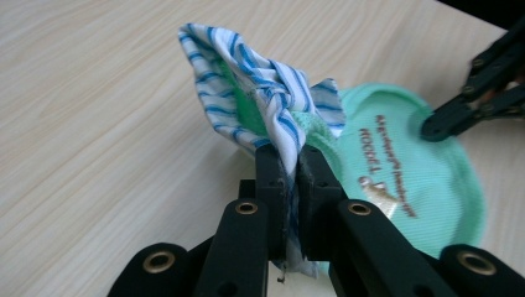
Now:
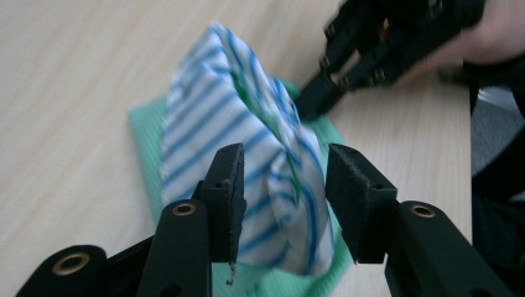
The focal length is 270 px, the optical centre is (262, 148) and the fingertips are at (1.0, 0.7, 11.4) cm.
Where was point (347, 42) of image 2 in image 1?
[496, 73]
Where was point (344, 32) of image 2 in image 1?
[495, 64]
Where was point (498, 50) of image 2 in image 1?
out of view
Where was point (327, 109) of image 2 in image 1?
[461, 131]
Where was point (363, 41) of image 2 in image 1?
[510, 74]
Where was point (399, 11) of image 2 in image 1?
out of view
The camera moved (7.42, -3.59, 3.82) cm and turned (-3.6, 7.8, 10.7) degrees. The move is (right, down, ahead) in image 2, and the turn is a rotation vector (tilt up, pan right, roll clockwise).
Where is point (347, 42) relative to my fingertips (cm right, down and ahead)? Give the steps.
Match in image 1: (496, 73)
Lens distortion: small
Corrected for the turn = (496, 73) rotated by (3.6, -7.8, -10.7) degrees = (425, 26)
Shift in x = 425 - 347 = 78 px
Pixels from centre = 425 - 262 = 163 px
Depth = (focal length × move right - pixels from centre × move ahead) / shift = (270 × 7.42 - 163 × 3.82) / 78 = (2003.4 - 622.66) / 78 = 1380.74 / 78 = 17.7 cm
Right of the camera = (x - centre x) × depth / focal length = (347 - 262) × 17.7 / 270 = 5.6 cm
Down from the camera = (y - centre y) × depth / focal length = (42 - 148) × 17.7 / 270 = -6.9 cm
Offset = (right, down, depth) - fingertips = (5.6, -6.9, 17.7) - (1.0, 0.7, 11.4) = (4.6, -7.6, 6.3) cm
Would the fingertips close on that exact spot? no
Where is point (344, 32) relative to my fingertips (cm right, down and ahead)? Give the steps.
Match in image 1: (495, 64)
Lens distortion: small
Corrected for the turn = (495, 64) rotated by (3.6, -7.8, -10.7) degrees = (423, 18)
Shift in x = 423 - 344 = 79 px
Pixels from centre = 423 - 262 = 161 px
Depth = (focal length × move right - pixels from centre × move ahead) / shift = (270 × 7.42 - 161 × 3.82) / 79 = (2003.4 - 615.02) / 79 = 1388.38 / 79 = 17.6 cm
Right of the camera = (x - centre x) × depth / focal length = (344 - 262) × 17.6 / 270 = 5.3 cm
Down from the camera = (y - centre y) × depth / focal length = (32 - 148) × 17.6 / 270 = -7.6 cm
Offset = (right, down, depth) - fingertips = (5.3, -7.6, 17.6) - (1.0, 0.7, 11.4) = (4.3, -8.3, 6.2) cm
Would the fingertips close on that exact spot? no
